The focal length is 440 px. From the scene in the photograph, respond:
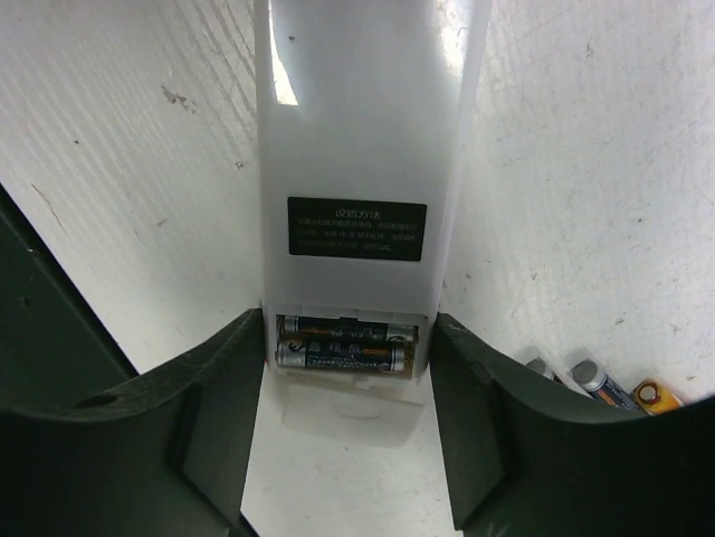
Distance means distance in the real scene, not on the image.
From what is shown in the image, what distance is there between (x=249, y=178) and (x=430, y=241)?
58mm

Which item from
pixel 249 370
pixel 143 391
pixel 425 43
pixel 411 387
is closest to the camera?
pixel 143 391

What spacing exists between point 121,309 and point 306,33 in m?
0.114

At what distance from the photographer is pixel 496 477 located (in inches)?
3.09

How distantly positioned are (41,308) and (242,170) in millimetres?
94

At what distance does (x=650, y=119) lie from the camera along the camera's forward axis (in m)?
0.121

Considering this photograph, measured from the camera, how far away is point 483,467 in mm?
86

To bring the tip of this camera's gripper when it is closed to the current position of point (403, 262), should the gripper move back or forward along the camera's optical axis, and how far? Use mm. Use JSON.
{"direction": "back", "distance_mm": 26}

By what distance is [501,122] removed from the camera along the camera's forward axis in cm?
12.4

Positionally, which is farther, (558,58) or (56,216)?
(56,216)

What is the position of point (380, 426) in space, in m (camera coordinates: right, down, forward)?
(0.010, 0.061, 0.169)

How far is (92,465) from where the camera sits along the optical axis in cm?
5.2

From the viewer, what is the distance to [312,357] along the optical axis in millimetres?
141

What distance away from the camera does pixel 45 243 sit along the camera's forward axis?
0.145m

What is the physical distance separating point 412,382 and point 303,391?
38mm

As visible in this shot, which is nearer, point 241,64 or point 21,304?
point 241,64

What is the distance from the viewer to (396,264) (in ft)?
0.407

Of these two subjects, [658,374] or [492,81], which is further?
[658,374]

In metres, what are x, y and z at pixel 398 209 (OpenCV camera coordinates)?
(0.011, -0.015, 0.117)

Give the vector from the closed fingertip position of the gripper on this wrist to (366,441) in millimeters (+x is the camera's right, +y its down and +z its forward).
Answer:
(8, 51, 27)

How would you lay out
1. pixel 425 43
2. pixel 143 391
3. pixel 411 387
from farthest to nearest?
1. pixel 411 387
2. pixel 425 43
3. pixel 143 391

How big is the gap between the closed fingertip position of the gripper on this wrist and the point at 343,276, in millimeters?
28

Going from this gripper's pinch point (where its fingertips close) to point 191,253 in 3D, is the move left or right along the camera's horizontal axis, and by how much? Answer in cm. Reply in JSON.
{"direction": "left", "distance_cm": 5.1}

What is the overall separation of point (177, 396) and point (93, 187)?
0.092 metres

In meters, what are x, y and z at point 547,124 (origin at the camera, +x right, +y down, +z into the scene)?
(0.054, -0.040, 0.123)

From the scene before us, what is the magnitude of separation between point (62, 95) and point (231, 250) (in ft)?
0.212

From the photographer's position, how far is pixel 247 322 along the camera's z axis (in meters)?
0.129
